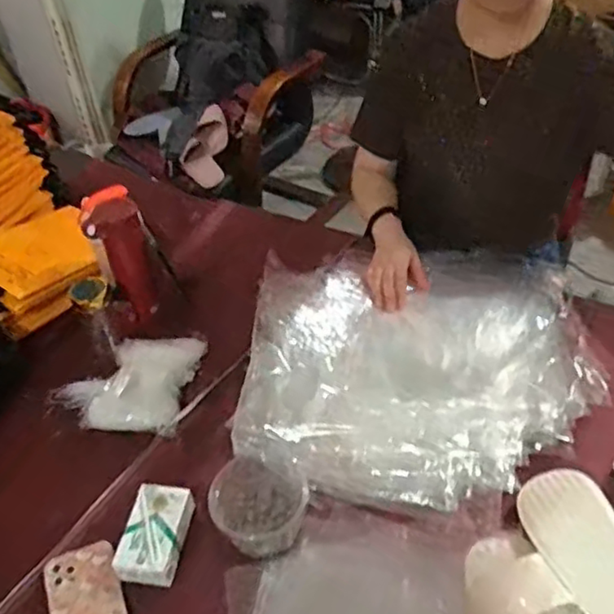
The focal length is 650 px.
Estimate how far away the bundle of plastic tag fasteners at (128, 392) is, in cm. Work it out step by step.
Endpoints: (50, 399), (206, 343)
Physical size ≈ 25.0 cm
Apparent size = sqrt((206 - 50)^2 + (399 - 343)^2) = 166 px
Depth = focal length * physical size / apparent size = 650 * 25.0 / 166 = 97.9 cm
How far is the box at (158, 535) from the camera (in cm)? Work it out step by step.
Endpoints: (168, 486), (138, 584)
Physical size ≈ 12.5 cm
Apparent size = sqrt((168 - 138)^2 + (584 - 486)^2) = 102 px
Depth = focal length * physical size / apparent size = 650 * 12.5 / 102 = 79.7 cm
